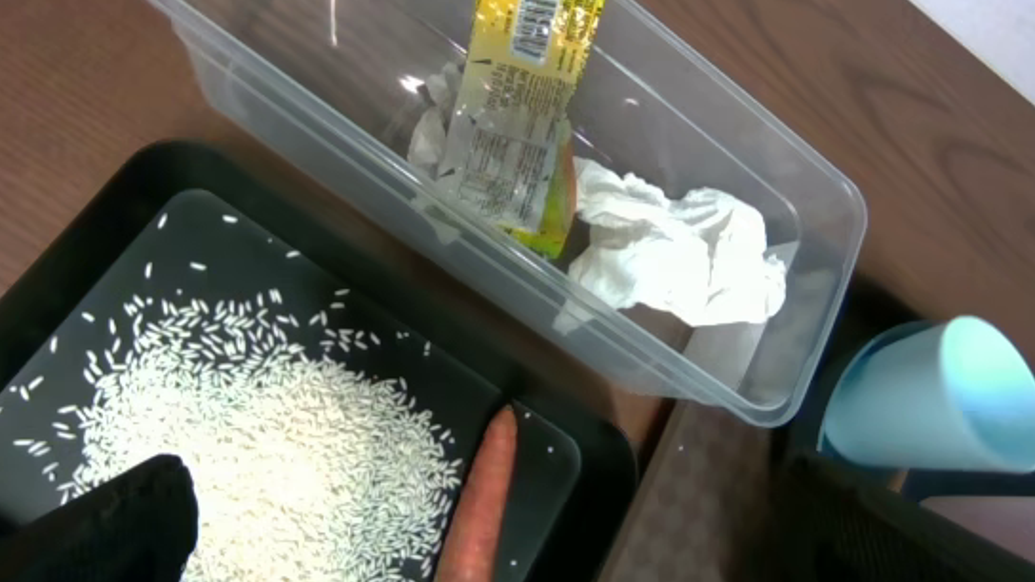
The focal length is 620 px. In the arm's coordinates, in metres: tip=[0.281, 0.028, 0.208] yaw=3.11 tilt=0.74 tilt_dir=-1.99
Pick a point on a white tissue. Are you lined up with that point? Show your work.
White tissue: at (672, 257)
Going straight down, the gripper lands at: (333, 428)
Offset right in the picture ≈ 0.153 m
Offset up in the picture ≈ 0.084 m
Picture right, in the arm's axes = (cos(yaw), sin(yaw)) = (cos(3.11), sin(3.11)) = (-1.000, 0.032)
Picture up, in the arm's axes = (-sin(yaw), cos(yaw)) = (-0.032, -1.000)
Move = offset right × picture right + offset up × picture up = 0.153 × (-1.000, 0.032) + 0.084 × (-0.032, -1.000) = (-0.156, -0.079) m
New position = tip + move = (0.281, 0.028) + (-0.156, -0.079) = (0.125, -0.051) m
Length of the move = √((-0.156)² + (-0.079)²) = 0.175 m
Lined up (within 0.02 m)? 0.175 ≥ 0.02, so no
